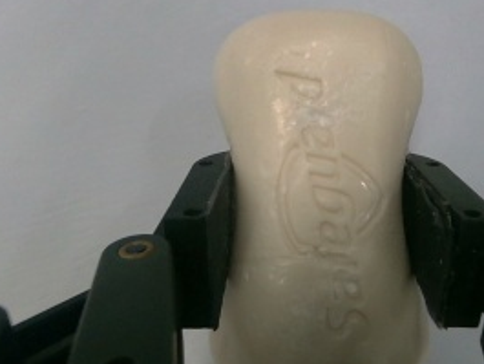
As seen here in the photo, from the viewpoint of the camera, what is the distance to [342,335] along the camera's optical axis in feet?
0.25

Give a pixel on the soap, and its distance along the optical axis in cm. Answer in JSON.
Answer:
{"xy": [320, 202], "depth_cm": 7.7}

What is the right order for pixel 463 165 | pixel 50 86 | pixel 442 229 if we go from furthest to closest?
1. pixel 50 86
2. pixel 463 165
3. pixel 442 229

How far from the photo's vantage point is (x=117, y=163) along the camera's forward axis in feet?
0.46

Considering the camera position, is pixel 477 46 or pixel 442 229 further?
pixel 477 46

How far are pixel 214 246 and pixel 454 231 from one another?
0.150 feet

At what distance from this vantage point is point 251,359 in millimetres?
80

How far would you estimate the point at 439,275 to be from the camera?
7.2 centimetres

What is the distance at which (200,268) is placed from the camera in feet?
0.25

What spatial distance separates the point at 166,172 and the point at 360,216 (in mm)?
79

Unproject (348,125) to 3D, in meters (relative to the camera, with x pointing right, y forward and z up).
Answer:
(0.021, 0.076, 0.011)

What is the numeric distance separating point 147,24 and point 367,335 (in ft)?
0.41

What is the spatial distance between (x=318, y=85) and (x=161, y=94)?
0.08 m

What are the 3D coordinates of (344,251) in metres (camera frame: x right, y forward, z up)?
(0.020, 0.076, -0.014)

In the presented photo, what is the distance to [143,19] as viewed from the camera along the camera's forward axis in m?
0.15

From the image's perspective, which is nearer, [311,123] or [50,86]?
[311,123]

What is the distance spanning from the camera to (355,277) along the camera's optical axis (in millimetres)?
76

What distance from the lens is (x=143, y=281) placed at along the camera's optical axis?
0.07 metres
